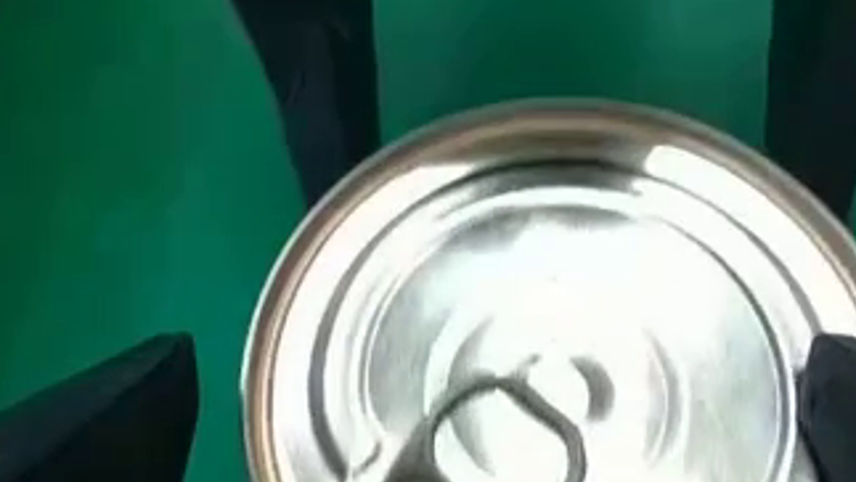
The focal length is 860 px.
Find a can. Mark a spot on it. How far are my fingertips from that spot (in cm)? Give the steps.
Where the fingertips would meet: pixel (515, 379), depth ≈ 11.0 cm
Can: pixel (568, 409), depth ≈ 11.1 cm
Ahead = object depth - fingertip depth = 11.1 - 11.0 = 0.1 cm
Right of the fingertips ≈ 0.7 cm
Down from the fingertips ≈ 0.4 cm
Total distance = √(ahead² + right² + down²) = √(0.1² + 0.7² + 0.4²) = 0.8 cm
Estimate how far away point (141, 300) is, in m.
0.161
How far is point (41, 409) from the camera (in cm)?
8.1
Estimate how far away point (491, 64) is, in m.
0.181
